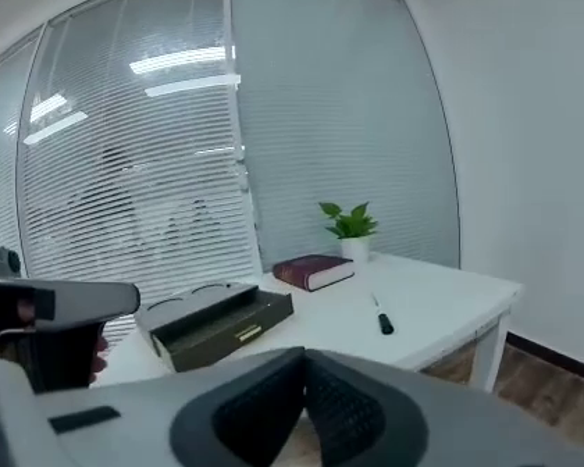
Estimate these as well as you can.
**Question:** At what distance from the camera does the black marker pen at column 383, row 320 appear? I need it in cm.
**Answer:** About 28.2 cm

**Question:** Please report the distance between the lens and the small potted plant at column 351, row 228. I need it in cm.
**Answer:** About 67.4 cm

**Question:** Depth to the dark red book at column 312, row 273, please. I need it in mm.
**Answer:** About 505 mm

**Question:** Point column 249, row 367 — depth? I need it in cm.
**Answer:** About 8.3 cm

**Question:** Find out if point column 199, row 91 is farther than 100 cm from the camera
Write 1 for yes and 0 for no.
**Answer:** 0

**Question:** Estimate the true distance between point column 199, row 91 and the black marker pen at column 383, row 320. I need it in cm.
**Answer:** About 95.8 cm

